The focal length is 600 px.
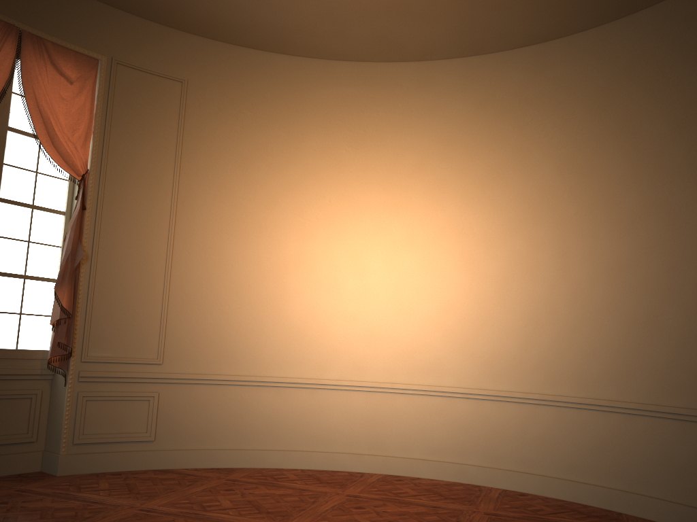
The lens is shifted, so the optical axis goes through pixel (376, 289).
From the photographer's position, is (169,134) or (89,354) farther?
(169,134)

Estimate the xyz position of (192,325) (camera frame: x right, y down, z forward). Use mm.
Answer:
(-1784, 360, 5848)

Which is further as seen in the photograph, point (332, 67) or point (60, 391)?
point (332, 67)

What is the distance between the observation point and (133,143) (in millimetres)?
5684

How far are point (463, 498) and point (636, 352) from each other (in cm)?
188

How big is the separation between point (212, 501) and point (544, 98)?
4.63 m

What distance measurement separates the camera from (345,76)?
6.42m

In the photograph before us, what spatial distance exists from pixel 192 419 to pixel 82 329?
131 centimetres

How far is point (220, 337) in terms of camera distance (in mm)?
5943

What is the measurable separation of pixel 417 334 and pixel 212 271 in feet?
6.98

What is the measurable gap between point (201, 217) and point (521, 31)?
11.6 feet

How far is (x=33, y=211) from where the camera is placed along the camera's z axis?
5.29m

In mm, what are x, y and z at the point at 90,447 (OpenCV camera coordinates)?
(-2524, 1402, 5323)

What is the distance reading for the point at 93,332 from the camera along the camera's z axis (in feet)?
17.7

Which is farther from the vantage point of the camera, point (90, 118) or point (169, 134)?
point (169, 134)

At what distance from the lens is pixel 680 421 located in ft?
15.2

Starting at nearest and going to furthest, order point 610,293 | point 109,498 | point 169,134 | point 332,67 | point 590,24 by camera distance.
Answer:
point 109,498 < point 610,293 < point 590,24 < point 169,134 < point 332,67

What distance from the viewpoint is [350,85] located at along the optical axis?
641 cm

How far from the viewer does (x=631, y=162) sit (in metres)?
5.16

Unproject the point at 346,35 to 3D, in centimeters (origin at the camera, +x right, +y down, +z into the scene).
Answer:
(-29, -249, 591)

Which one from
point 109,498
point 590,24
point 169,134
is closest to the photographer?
point 109,498

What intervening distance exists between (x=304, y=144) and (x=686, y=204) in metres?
3.66

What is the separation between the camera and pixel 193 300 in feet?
19.3
